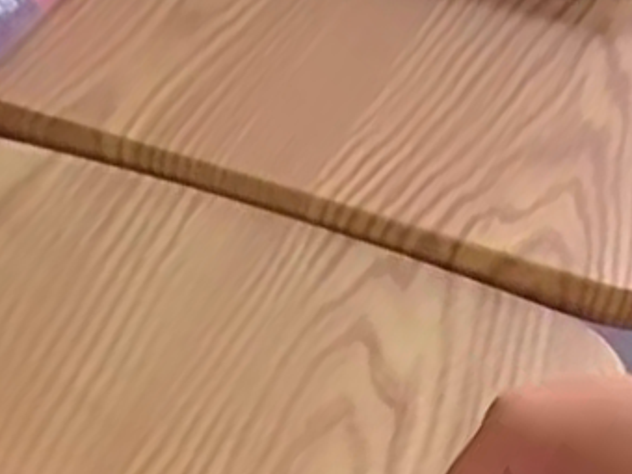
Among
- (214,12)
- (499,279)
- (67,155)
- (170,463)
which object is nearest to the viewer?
(170,463)

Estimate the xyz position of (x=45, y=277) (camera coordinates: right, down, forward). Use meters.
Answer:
(-0.104, 0.015, 0.495)

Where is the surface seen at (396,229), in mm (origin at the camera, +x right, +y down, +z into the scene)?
(33, -3, 506)

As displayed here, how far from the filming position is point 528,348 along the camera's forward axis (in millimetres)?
465

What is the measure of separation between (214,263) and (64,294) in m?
0.059

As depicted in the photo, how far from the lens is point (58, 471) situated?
431mm

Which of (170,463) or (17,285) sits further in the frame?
(17,285)

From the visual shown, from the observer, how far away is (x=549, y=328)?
0.474 m

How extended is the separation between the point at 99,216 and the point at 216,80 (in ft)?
0.298

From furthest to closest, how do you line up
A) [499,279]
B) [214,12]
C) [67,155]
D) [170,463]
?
1. [214,12]
2. [67,155]
3. [499,279]
4. [170,463]

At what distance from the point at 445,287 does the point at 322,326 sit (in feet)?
0.173

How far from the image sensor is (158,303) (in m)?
0.488

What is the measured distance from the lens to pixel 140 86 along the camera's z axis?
0.567m

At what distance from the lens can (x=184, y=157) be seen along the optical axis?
0.533m

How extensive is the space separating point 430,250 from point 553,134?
0.085 metres

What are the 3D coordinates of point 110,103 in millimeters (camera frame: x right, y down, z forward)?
(-91, -60, 560)

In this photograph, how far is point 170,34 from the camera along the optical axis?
1.954 feet

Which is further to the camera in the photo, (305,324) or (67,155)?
(67,155)

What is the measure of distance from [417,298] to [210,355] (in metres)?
0.082

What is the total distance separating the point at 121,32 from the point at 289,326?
7.61 inches

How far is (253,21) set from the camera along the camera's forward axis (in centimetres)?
59.7

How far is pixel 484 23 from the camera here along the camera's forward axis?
0.602 meters

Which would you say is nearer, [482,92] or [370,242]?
[370,242]
